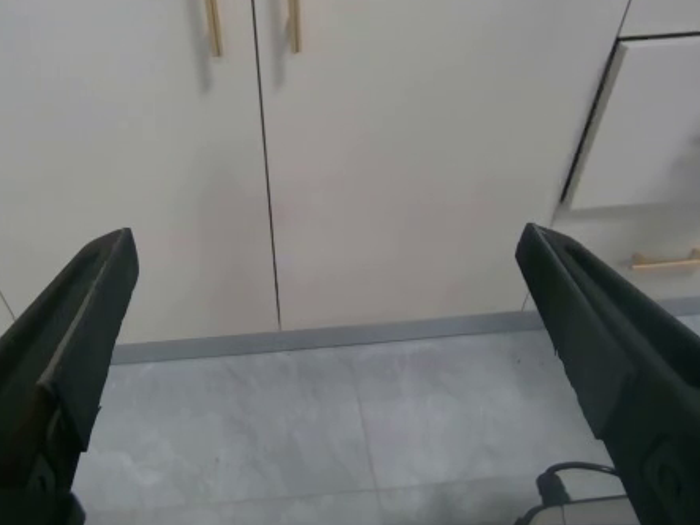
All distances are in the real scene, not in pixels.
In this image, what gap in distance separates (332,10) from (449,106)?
19.2 cm

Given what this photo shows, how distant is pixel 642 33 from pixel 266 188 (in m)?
0.485

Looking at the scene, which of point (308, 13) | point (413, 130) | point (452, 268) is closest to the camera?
point (308, 13)

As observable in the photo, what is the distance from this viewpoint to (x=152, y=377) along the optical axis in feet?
3.057

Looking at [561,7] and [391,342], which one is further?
[391,342]

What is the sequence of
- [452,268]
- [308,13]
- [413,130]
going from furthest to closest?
1. [452,268]
2. [413,130]
3. [308,13]

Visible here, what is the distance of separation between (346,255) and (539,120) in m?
0.318

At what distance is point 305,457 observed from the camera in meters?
0.840

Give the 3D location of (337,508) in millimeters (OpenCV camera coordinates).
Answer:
(-20, 375, 784)

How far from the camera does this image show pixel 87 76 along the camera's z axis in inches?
21.01

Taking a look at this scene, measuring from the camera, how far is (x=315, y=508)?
2.563 ft

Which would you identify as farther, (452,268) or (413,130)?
(452,268)

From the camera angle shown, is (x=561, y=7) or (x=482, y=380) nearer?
(x=561, y=7)

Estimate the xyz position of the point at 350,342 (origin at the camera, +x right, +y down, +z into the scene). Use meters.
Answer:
(-0.001, 0.154, 1.005)

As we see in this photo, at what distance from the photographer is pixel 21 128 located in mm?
552

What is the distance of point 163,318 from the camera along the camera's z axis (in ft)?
2.650

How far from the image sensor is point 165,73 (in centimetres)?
55.1

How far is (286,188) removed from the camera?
68.8 centimetres

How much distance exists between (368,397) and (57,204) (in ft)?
1.965

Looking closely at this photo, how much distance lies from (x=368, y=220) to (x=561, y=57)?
31.0 cm

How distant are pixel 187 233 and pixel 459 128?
15.30 inches

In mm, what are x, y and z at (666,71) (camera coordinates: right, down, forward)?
(392, -238, 686)

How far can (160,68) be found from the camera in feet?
1.795
